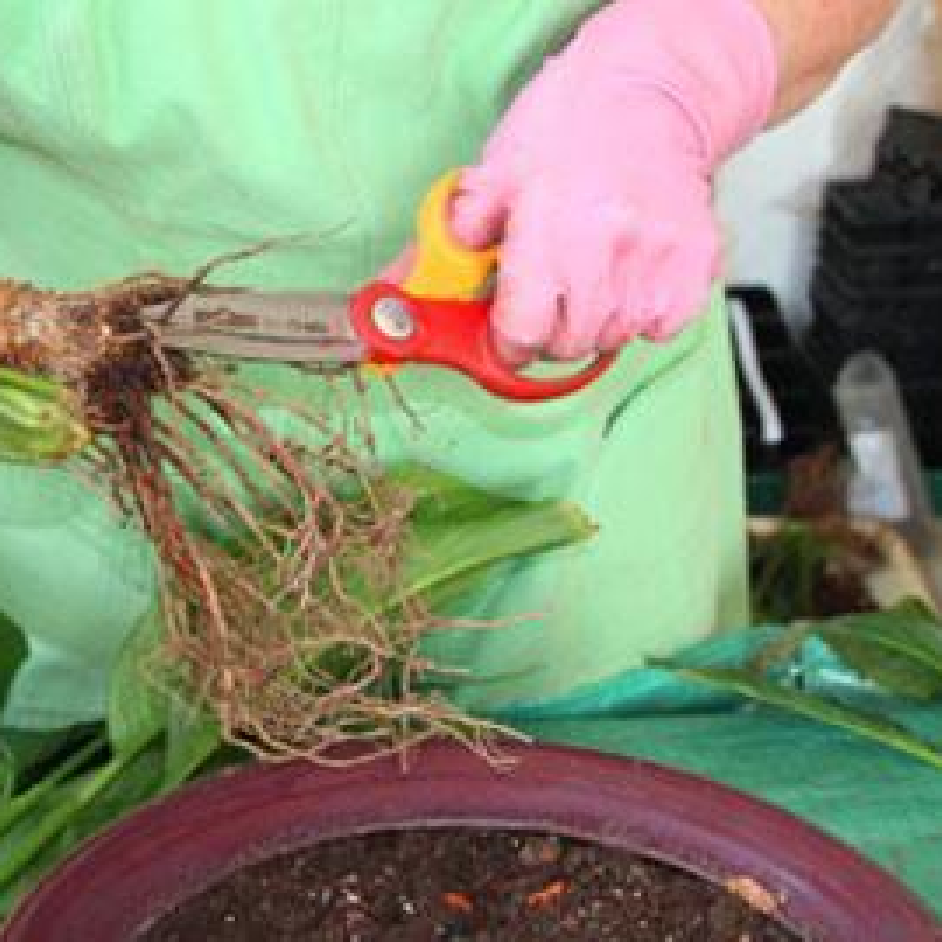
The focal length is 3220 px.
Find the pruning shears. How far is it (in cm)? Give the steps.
Pixel: (376, 320)
Edges: (152, 316), (611, 355)
Apparent size = √((611 − 152)² + (355 − 316)²) = 461 px
True size ≈ 18.6 cm
Depth = focal length × true size ÷ apparent size = 3220 × 18.6 ÷ 461 = 129.9 cm
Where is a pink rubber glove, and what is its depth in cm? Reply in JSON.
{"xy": [621, 169], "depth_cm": 136.2}
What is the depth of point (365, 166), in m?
1.473
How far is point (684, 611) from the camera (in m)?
1.580
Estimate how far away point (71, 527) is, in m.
1.567
